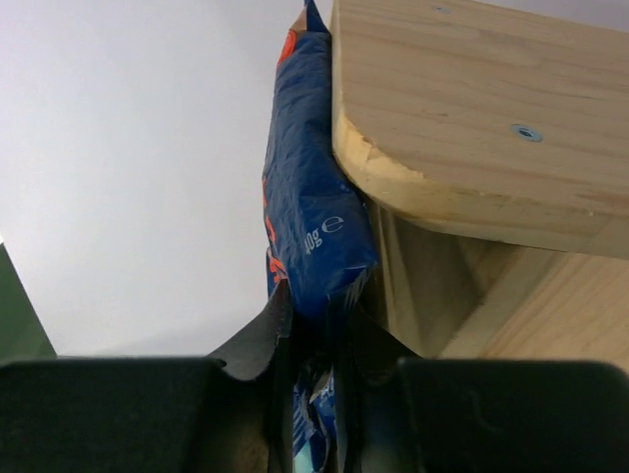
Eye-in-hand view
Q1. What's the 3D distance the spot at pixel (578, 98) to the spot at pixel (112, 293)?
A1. 72.7 cm

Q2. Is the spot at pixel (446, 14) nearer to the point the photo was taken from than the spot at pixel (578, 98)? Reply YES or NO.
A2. NO

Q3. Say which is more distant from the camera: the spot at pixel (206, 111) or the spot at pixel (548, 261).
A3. the spot at pixel (206, 111)

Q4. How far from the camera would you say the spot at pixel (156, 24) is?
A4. 40.2 cm

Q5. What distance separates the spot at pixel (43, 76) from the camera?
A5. 44.4 cm

